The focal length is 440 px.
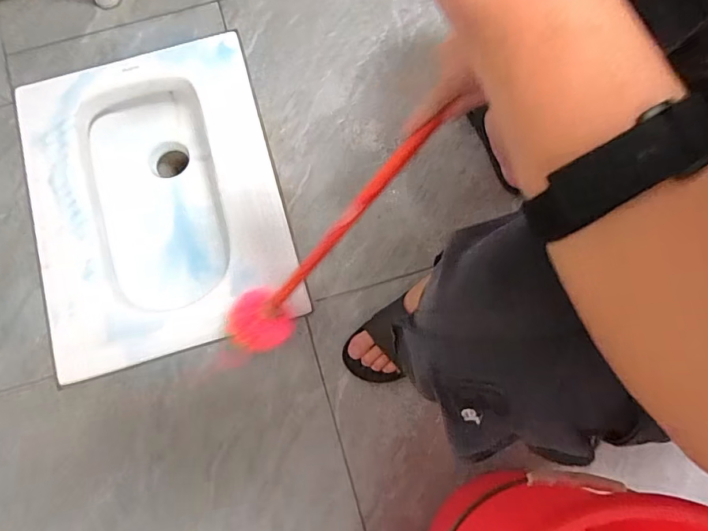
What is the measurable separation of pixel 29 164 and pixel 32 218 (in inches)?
3.79

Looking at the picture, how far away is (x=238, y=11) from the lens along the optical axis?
809mm

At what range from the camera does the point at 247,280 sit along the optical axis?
2.239 ft

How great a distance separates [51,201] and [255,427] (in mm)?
506

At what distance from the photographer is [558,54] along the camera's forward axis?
0.564ft

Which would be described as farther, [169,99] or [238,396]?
[169,99]

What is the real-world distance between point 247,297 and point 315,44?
48.6cm

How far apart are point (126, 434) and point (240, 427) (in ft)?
0.56

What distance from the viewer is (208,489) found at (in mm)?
625

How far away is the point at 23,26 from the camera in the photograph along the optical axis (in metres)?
0.78

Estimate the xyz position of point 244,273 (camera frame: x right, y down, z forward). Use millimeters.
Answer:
(-172, 12, 685)

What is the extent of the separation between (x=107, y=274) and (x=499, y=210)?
0.64 metres

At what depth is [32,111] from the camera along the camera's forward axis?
28.93 inches

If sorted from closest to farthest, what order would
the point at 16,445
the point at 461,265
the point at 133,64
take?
the point at 461,265 < the point at 16,445 < the point at 133,64

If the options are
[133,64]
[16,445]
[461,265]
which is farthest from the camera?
[133,64]

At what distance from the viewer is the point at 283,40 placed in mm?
799

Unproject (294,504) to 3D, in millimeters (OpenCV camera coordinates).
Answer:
(-86, 341, 627)

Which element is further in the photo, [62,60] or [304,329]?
[62,60]

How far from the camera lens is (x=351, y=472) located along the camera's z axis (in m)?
0.65

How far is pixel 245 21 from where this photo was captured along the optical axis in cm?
80.3

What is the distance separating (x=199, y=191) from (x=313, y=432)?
50.5 cm

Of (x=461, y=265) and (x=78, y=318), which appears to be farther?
(x=78, y=318)

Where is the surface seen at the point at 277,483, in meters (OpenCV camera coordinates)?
(-0.111, 0.314, 0.631)
